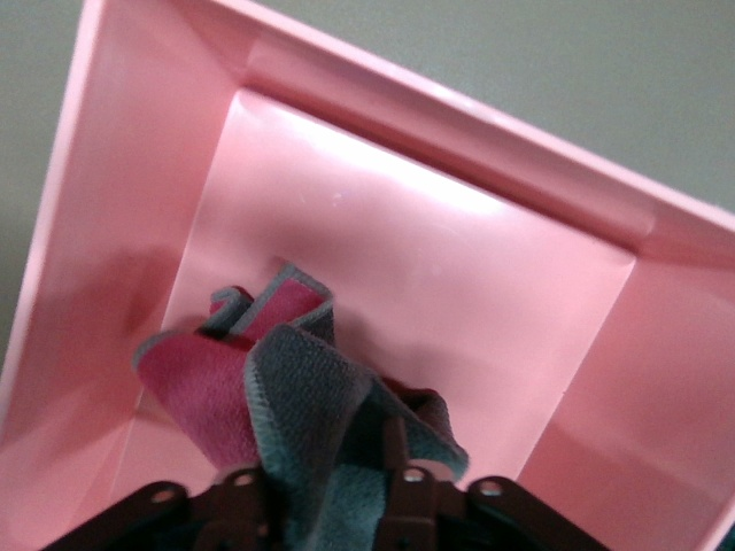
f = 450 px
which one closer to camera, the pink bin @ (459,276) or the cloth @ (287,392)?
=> cloth
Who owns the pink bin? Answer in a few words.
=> Can't tell from the photo.
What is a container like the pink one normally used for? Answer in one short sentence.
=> It is normally used for holding or storing things.
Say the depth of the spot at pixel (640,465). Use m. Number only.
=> 0.203
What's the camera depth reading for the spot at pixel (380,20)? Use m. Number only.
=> 0.206
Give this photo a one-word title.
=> Grasping
